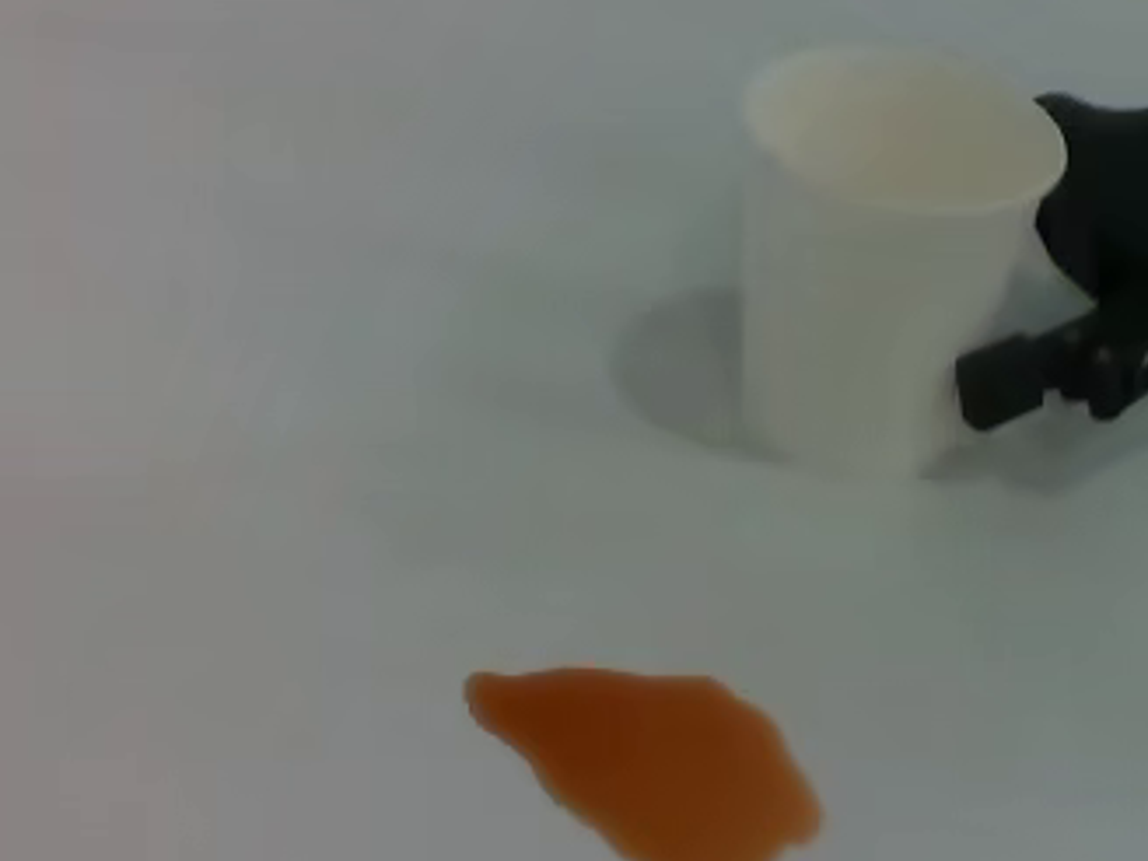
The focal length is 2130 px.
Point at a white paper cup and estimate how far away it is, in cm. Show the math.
Pixel: (862, 278)
Edges: (904, 50), (904, 474)
Apparent size = 474 − 50 = 424 px
True size ≈ 9.8 cm
Depth = focal length × true size / apparent size = 2130 × 9.8 / 424 = 49.2 cm
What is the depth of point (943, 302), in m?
0.47
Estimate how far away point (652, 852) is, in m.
0.40
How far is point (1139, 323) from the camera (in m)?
0.49
